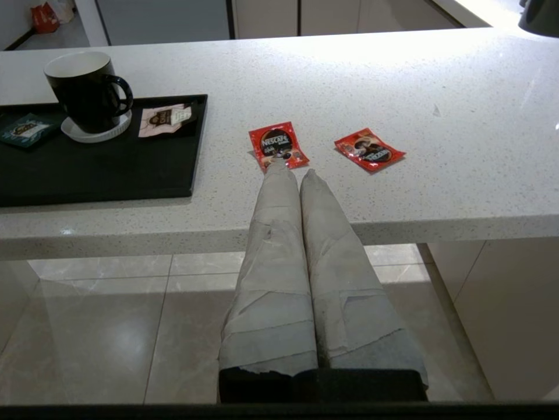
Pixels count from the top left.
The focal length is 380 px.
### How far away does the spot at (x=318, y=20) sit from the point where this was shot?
1954 millimetres

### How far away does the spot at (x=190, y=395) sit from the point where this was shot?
1112 millimetres

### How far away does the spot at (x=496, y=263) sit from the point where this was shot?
995 millimetres

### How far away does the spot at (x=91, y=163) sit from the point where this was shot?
512 millimetres

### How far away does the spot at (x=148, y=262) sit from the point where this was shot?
1454 millimetres

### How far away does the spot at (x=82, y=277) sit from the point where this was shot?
1412 millimetres

